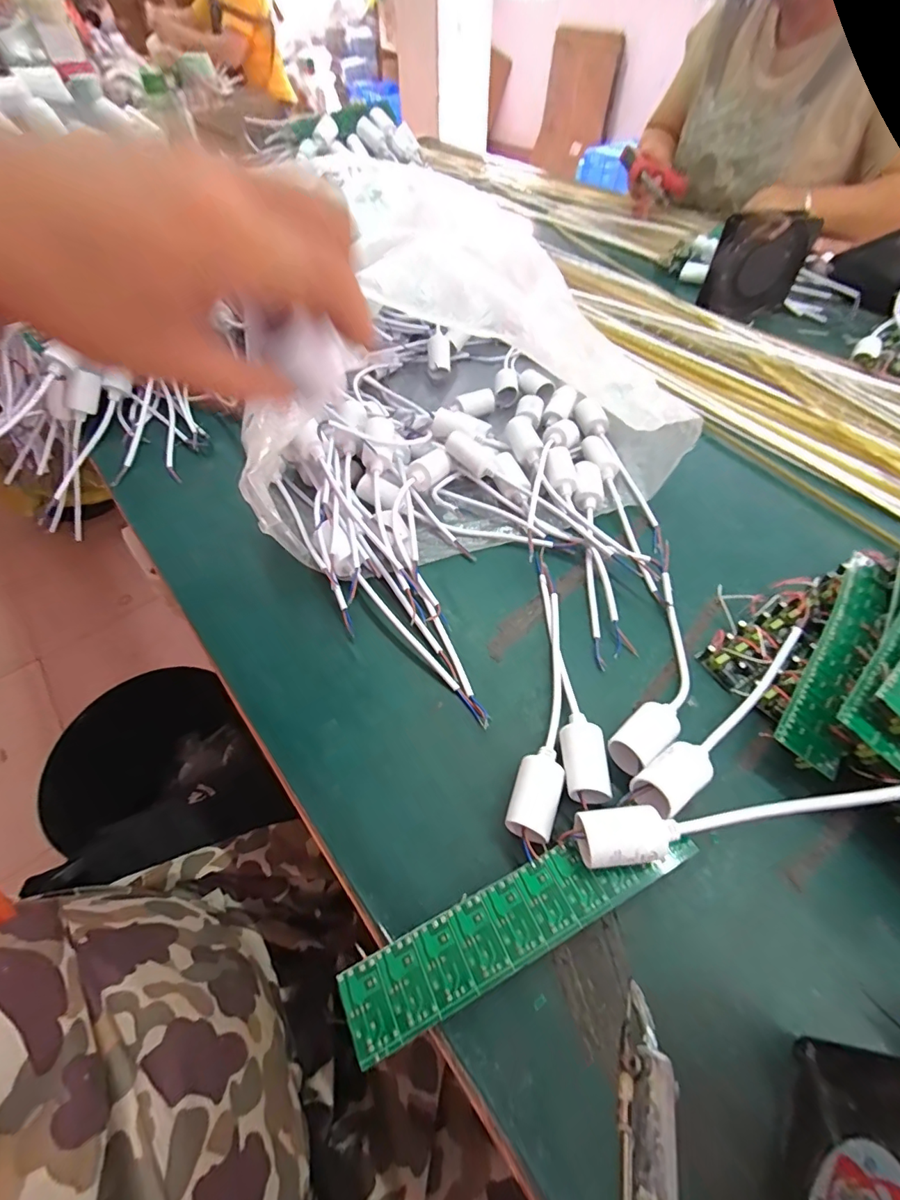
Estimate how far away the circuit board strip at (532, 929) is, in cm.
25.6
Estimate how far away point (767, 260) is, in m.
0.68
